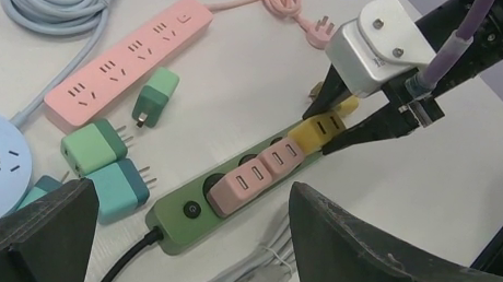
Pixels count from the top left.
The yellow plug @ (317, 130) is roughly 2.7 cm across.
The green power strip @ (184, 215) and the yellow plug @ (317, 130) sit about 13.9 cm from each other.
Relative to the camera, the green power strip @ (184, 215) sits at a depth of 36.5 cm.
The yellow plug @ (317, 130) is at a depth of 37.9 cm.
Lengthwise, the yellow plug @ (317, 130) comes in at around 4.7 cm.
